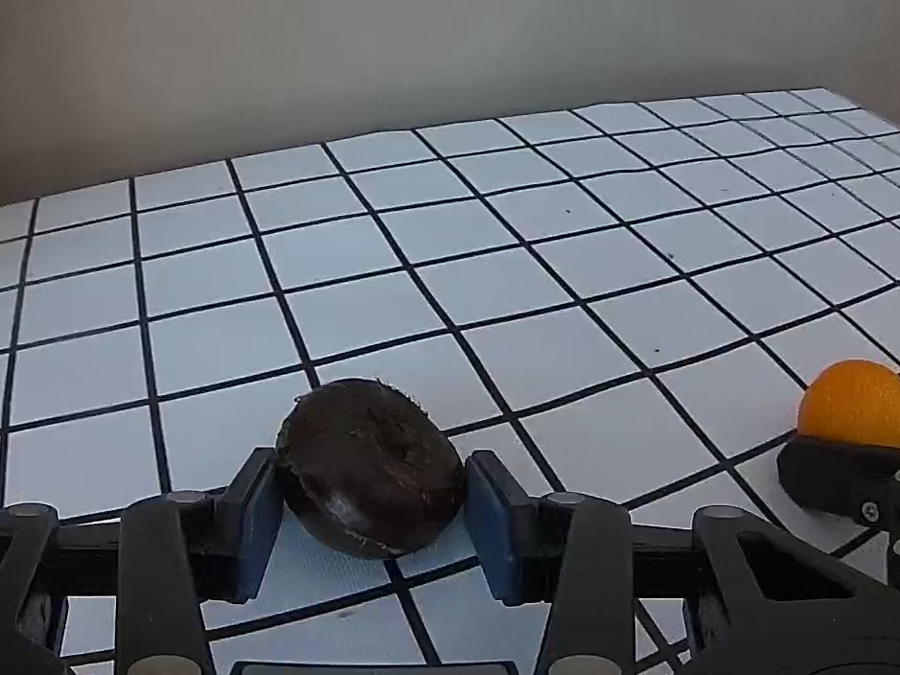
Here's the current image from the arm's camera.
### open gripper how much for the dark fruit near (367, 469)? Round it. Reply in plain English.
4 centimeters or so.

### What is the true 3D distance from the small round orange fruit near (857, 400) to the dark fruit near (367, 469)? Round it. Reply in plain English.
About 12 centimeters apart.

### Tell me the distance between the camera and the small round orange fruit near (857, 400). Round it. Reply in plain English.
The depth is 15 centimeters.

